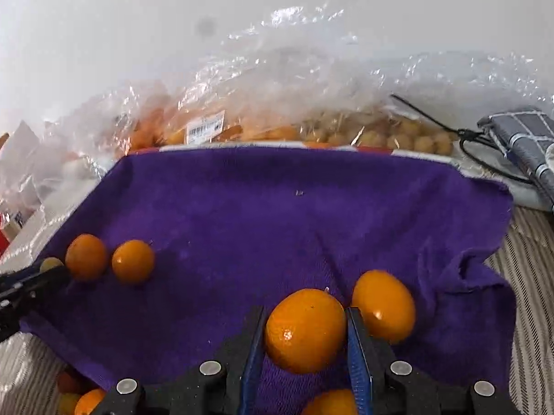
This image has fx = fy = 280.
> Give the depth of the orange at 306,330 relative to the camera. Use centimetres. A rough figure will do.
It's 10 cm away.
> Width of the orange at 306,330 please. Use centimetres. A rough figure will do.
That'd be about 3 cm.
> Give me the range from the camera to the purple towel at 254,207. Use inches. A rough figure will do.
Approximately 9 in.
